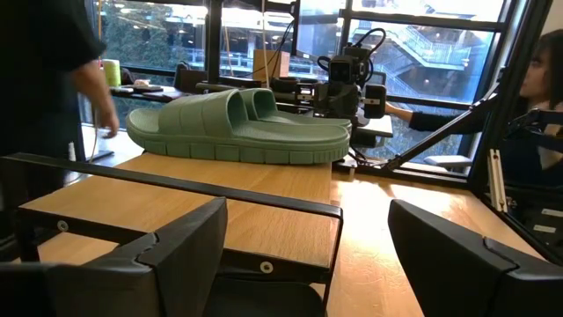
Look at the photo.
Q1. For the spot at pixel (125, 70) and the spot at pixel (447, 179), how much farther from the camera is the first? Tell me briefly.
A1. The gap is 152.2 centimetres.

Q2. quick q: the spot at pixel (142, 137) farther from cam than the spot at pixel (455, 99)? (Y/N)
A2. N

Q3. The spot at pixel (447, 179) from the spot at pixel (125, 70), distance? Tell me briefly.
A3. My estimate is 239.3 centimetres.

